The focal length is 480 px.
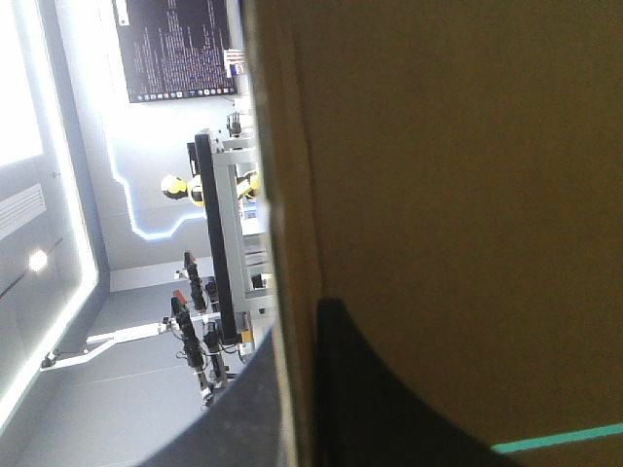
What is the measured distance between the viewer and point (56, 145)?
5.355 meters

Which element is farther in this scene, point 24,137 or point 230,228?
point 24,137

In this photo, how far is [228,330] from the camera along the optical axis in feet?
7.981

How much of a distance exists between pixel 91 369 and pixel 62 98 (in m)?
3.008

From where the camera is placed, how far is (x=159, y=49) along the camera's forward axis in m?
5.809

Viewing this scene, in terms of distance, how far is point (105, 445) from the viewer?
4156 mm

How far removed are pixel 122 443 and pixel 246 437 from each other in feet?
15.829

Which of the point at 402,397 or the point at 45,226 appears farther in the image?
the point at 45,226

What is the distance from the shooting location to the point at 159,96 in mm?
5909

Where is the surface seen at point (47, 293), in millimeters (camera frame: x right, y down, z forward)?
(-2629, 852, 4909)

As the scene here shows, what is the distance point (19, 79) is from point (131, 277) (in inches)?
100.92

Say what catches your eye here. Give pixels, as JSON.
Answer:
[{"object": "board", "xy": [448, 195]}]

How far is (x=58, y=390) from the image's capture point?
4.716 meters

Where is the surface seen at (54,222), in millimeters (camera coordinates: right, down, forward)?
(-2717, 141, 5205)

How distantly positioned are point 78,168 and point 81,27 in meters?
1.620

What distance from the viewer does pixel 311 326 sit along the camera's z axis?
10.5 centimetres

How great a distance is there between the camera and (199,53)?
5886mm

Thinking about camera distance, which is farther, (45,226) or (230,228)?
(45,226)
